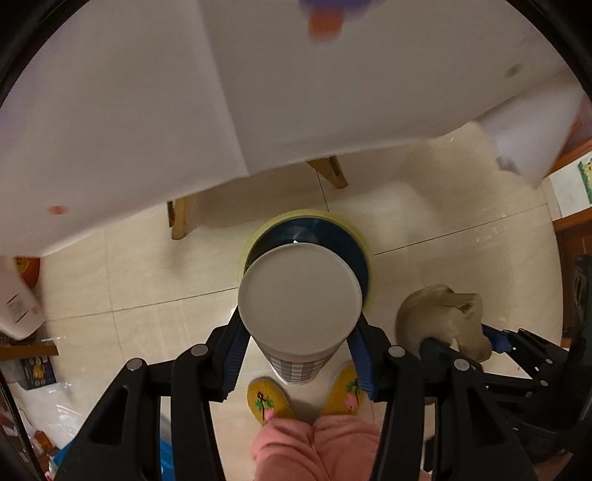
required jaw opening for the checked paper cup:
5.1 centimetres
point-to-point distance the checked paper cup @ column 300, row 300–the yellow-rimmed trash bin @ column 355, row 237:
29.7 centimetres
